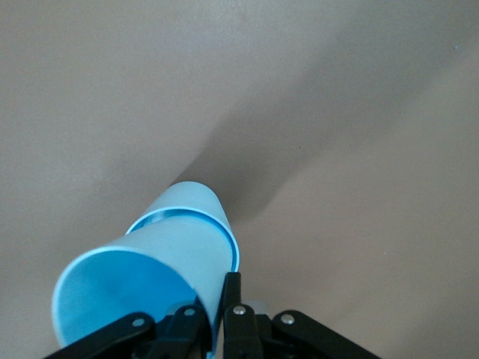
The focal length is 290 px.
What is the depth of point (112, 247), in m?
0.121
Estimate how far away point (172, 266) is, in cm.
11.8
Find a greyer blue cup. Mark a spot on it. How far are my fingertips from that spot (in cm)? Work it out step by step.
Where the fingertips would meet: at (222, 286), depth ~ 16.4 cm
Greyer blue cup: at (174, 257), depth ~ 12.4 cm
Ahead = object depth - fingertip depth = 12.4 - 16.4 = -4.0 cm
Right of the fingertips ~ -1.8 cm
Down from the fingertips ~ -2.7 cm
Total distance = sqrt(ahead**2 + right**2 + down**2) = sqrt((-4.0)**2 + (-1.8)**2 + (-2.7)**2) = 5.2 cm
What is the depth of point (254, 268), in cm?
28.4
